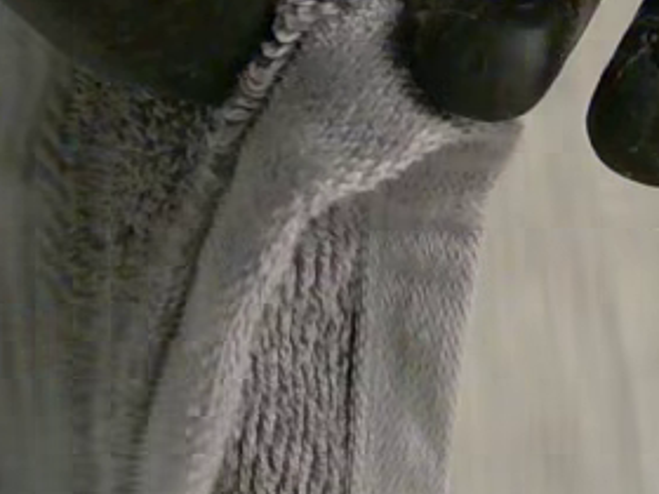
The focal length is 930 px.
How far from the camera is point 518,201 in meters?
0.570

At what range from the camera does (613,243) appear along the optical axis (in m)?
0.559

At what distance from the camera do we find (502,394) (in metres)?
0.580

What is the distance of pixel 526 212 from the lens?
56.9cm

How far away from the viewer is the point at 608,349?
0.564 meters

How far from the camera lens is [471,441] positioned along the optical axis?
587 mm
